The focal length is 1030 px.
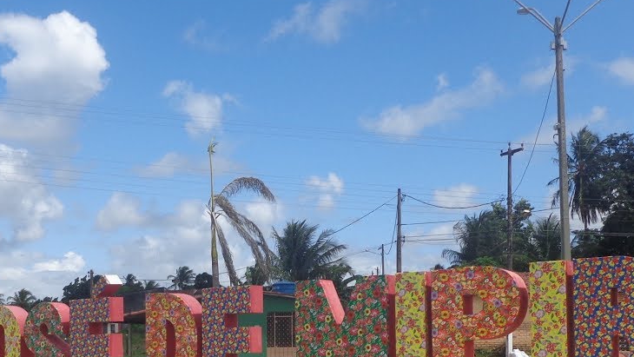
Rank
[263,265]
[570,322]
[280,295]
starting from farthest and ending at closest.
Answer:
[280,295]
[263,265]
[570,322]

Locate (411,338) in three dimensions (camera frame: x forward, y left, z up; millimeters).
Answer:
(22669, -2080, -3535)

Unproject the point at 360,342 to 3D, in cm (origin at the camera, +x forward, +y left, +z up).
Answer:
(2319, -99, -372)

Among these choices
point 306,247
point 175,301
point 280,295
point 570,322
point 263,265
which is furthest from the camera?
point 306,247

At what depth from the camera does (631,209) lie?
5714cm

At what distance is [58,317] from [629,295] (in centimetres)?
1547

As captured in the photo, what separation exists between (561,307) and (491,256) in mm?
44911

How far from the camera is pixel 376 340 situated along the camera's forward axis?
23.1 metres

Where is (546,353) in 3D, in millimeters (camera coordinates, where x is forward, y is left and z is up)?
(20811, -4640, -3532)

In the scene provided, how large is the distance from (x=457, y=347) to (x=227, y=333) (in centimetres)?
597

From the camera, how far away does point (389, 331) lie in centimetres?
2306

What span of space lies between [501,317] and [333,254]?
42.2 metres

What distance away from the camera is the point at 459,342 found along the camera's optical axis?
864 inches

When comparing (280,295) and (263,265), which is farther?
(280,295)

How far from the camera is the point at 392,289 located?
911 inches

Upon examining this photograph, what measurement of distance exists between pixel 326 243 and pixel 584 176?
15.7 meters

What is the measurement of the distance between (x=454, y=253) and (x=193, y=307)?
1677 inches

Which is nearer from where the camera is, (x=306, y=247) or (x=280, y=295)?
(x=280, y=295)

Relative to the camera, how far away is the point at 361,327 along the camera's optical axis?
2330 cm

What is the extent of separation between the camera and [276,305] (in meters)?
53.4

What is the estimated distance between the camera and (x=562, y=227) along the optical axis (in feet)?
76.2

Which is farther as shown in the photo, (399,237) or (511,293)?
(399,237)

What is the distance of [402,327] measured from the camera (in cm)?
2284
